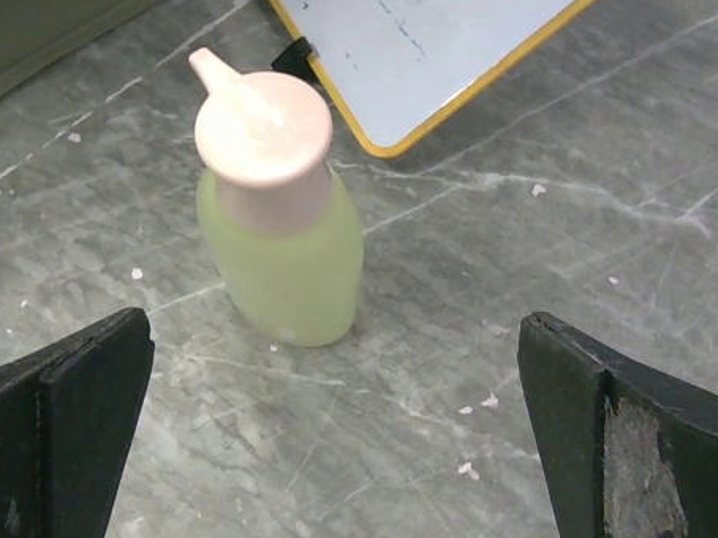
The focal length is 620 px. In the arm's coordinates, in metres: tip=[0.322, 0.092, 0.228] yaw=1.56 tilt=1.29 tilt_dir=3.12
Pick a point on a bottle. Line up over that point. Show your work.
Bottle: at (280, 227)
Going straight down, the gripper lands at: (337, 431)
Offset right in the picture ≈ -0.024 m
Offset up in the picture ≈ 0.058 m
Picture right, in the arm's axes = (cos(yaw), sin(yaw)) = (cos(1.56), sin(1.56)) = (0.011, 1.000)
Picture up, in the arm's axes = (-sin(yaw), cos(yaw)) = (-1.000, 0.011)
Move = offset right × picture right + offset up × picture up = -0.024 × (0.011, 1.000) + 0.058 × (-1.000, 0.011) = (-0.058, -0.023) m
Goal = tip + move = (0.322, 0.092) + (-0.058, -0.023) = (0.264, 0.069) m
Length of the move = √((-0.058)² + (-0.023)²) = 0.062 m
Already lined up (within 0.02 m)? 0.062 ≥ 0.02, so no
